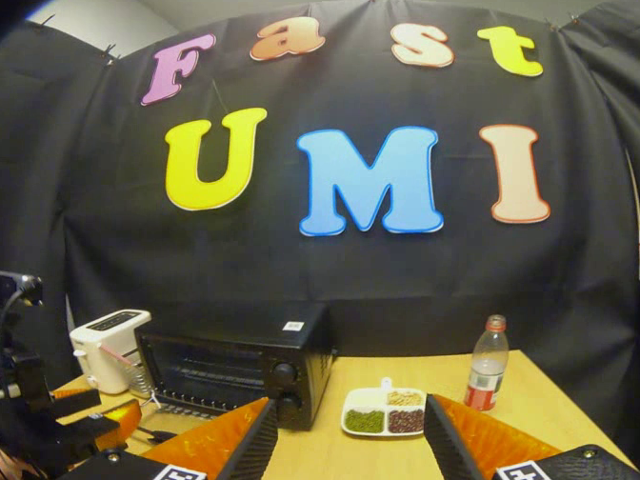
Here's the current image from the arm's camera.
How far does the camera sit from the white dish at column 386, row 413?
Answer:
43.0 cm
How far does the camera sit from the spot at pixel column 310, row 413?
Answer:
40.4 cm
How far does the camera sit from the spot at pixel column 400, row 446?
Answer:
34.8 cm
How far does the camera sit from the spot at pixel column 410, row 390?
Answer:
49.4 cm
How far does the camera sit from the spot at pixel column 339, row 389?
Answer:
55.4 cm
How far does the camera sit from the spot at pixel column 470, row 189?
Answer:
67.5 cm
